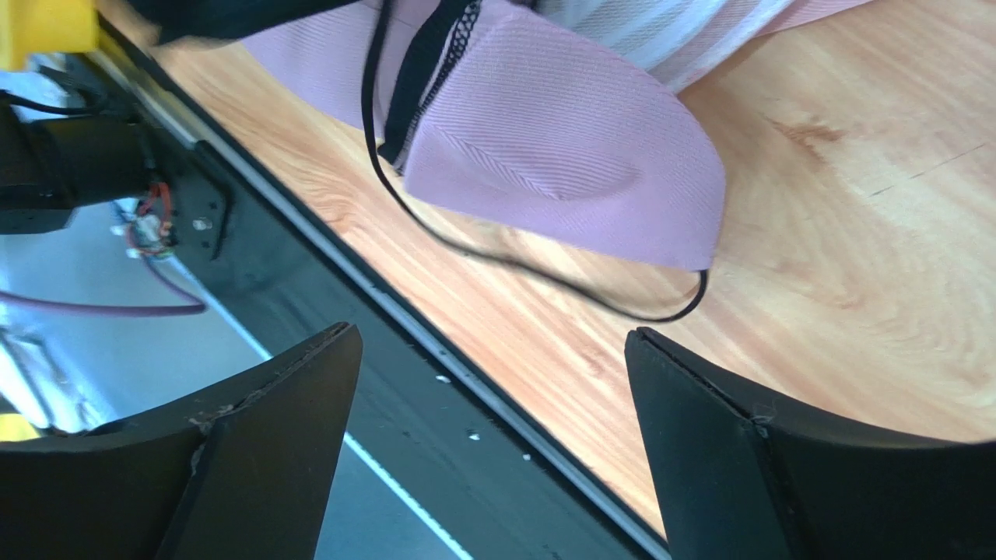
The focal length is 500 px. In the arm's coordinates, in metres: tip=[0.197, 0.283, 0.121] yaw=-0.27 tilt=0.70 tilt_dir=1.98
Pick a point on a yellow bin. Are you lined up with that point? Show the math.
Yellow bin: at (47, 26)
Spot straight below the gripper: (602, 240)
Error right in the image ≈ -0.400 m
Error up in the image ≈ 0.118 m
Image right, in the arm's axes = (cos(yaw), sin(yaw)) = (cos(-0.27), sin(-0.27)) = (0.964, -0.267)
Image up, in the arm's axes = (-sin(yaw), cos(yaw)) = (0.267, 0.964)
Move = error right * image right + error up * image up = -0.400 * (0.964, -0.267) + 0.118 * (0.267, 0.964) = (-0.354, 0.221) m
New position = tip + move = (0.197, 0.283) + (-0.354, 0.221) = (-0.157, 0.504) m
Length of the move = sqrt((-0.354)^2 + 0.221^2) = 0.417 m
Lined up (within 0.02 m)? 0.417 >= 0.02, so no
